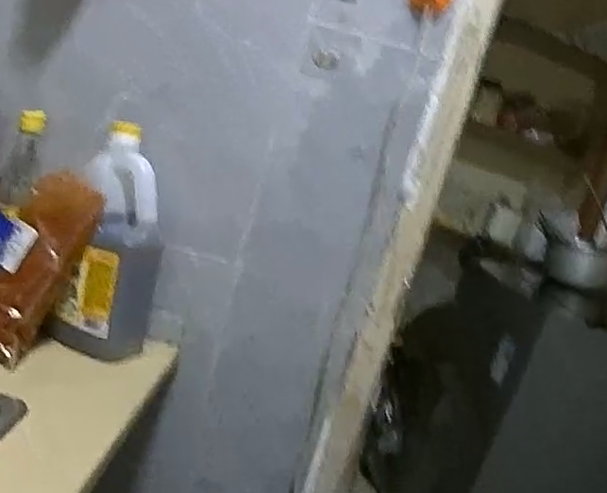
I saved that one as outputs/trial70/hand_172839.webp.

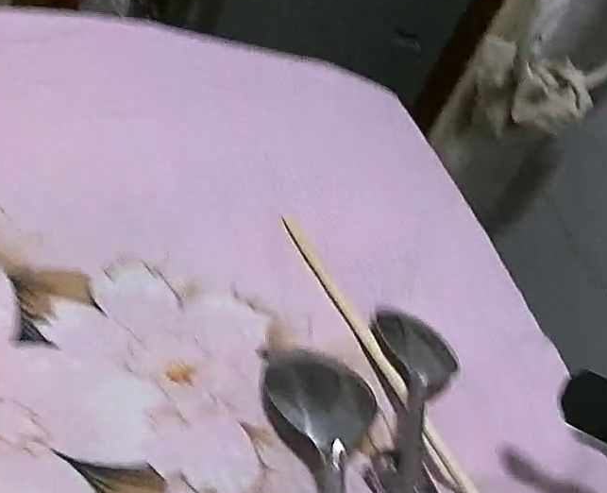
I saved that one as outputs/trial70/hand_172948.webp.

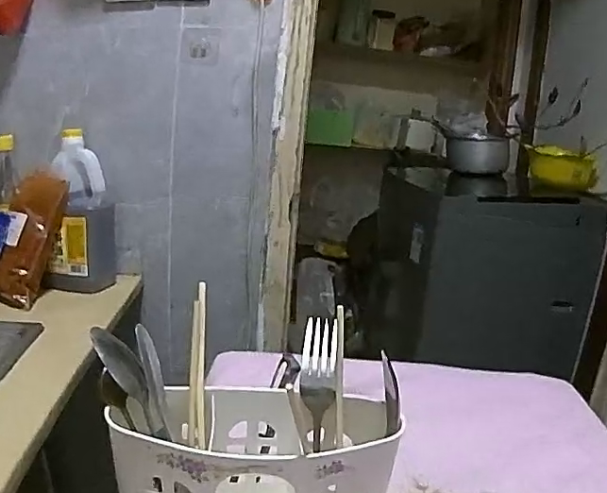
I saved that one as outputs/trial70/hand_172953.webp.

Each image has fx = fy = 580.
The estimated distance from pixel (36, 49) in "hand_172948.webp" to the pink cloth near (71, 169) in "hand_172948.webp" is 123 millimetres.
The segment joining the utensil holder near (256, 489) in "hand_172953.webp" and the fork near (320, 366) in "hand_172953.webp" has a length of 97 millimetres.
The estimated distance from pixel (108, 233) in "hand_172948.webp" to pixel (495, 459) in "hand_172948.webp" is 171 millimetres.
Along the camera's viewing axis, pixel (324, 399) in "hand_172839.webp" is 715 millimetres out.
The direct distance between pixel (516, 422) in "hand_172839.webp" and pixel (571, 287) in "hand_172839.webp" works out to 448 millimetres.
